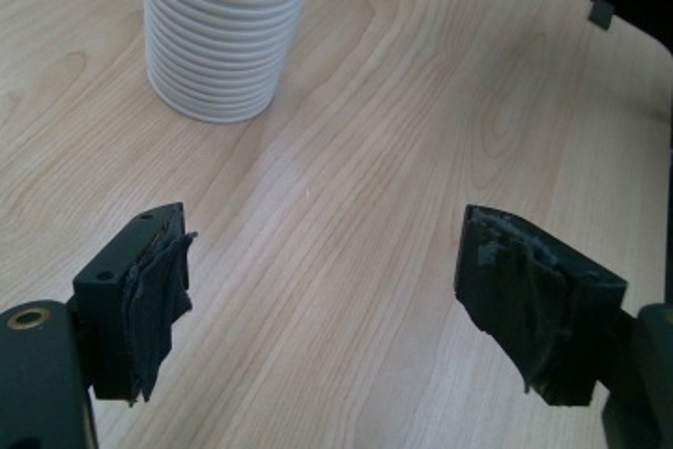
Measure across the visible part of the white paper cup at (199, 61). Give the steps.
True span ≈ 6.9 cm
Edges: (146, 61), (285, 61)
Apparent span = 285 - 146 = 139 px
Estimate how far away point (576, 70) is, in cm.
32.7
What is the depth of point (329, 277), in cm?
19.0
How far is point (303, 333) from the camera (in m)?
0.175
